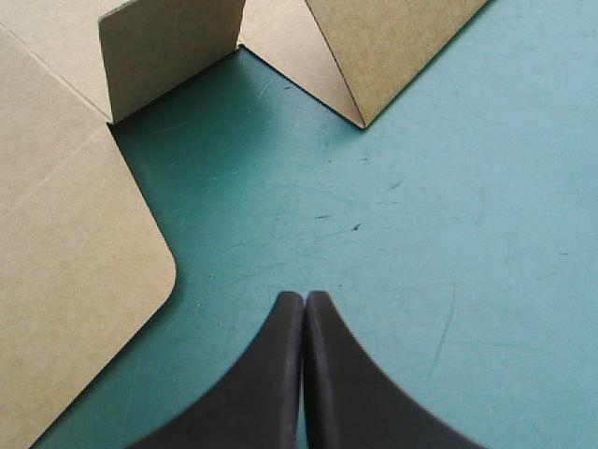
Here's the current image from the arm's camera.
what depth is the surface at [470, 383] at
In cm, please. Number only.
Answer:
20.9
the surface at [235, 135] further than 60 centimeters from cam
Answer:
No
How far does the camera sit from the surface at [180, 74]? In cm, please. Number only.
Answer:
27.5
Camera-to-surface at [382, 200] range? In cm, please. Number only.
Answer:
24.9
Distance from the surface at [180, 74] to the surface at [470, 383]? In cm, please. Number only.
Answer:
22.5
Give the depth of the surface at [441, 323] relative to the camera. In cm, please. Number only.
Answer:
22.1
If I'm looking through this camera, how far away is the surface at [306, 282]? In cm, please. Number only.
Answer:
23.2
